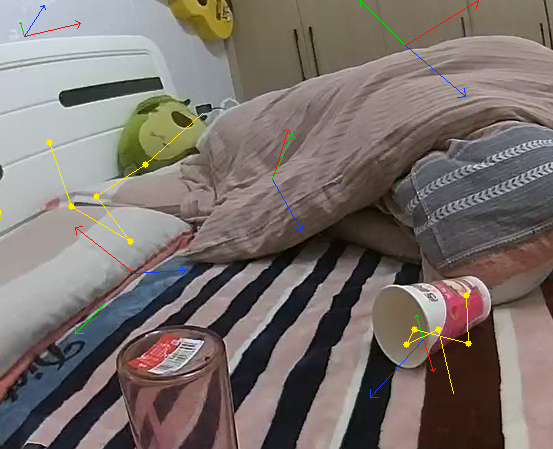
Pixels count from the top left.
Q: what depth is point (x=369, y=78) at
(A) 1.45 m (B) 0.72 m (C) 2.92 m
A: B
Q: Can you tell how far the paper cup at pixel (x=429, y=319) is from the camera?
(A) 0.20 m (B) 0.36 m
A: B
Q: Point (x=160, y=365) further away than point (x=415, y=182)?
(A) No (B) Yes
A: A
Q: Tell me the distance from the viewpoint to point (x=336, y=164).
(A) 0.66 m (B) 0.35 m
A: A
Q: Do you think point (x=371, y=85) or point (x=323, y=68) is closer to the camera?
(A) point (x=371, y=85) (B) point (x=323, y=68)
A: A
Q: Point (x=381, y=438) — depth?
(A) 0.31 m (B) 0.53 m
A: A
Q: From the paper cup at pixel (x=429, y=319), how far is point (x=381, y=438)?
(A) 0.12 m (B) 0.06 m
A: A
